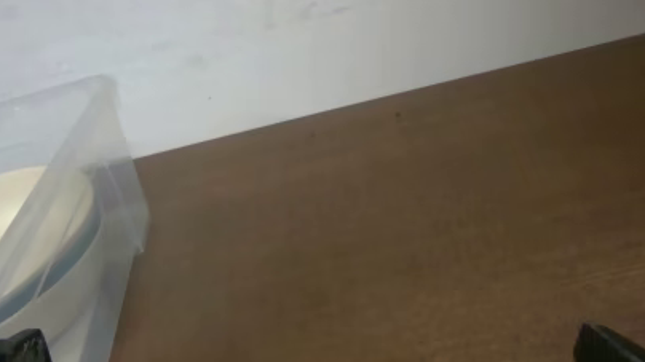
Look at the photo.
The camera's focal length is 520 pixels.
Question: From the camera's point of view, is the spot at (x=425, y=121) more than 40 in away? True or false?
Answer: False

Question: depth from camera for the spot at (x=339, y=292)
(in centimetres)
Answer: ~36.0 cm

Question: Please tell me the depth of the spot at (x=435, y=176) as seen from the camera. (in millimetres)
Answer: ~460 mm

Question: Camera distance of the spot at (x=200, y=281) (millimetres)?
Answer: ~402 mm

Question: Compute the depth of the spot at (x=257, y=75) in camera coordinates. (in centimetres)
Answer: ~60.2 cm

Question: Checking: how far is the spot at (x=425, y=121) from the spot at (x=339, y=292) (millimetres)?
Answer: ~256 mm

